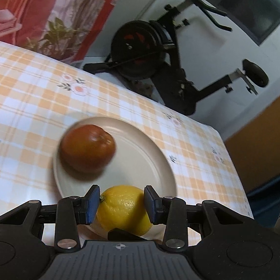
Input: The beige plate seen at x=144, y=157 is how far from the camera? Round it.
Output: 13 inches
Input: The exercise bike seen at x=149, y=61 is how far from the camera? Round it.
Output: 49 inches
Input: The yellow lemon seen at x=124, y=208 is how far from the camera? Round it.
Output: 6 inches
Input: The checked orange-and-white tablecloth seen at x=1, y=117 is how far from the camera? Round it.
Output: 8 inches
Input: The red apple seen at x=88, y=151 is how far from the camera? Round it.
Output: 8 inches
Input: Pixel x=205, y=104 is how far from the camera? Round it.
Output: 56 inches
